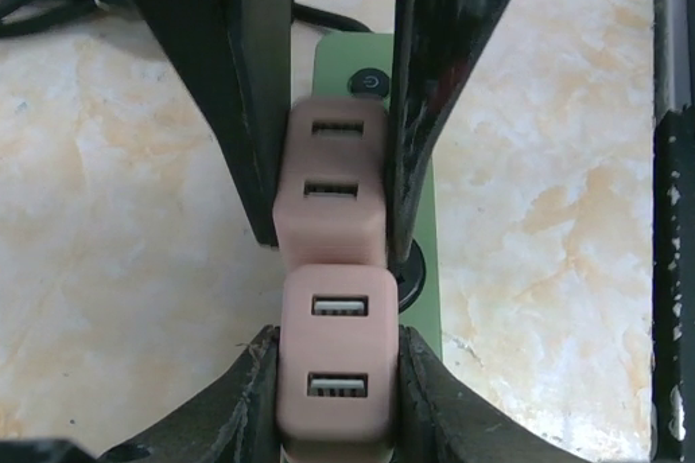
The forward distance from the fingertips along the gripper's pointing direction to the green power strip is 14cm.
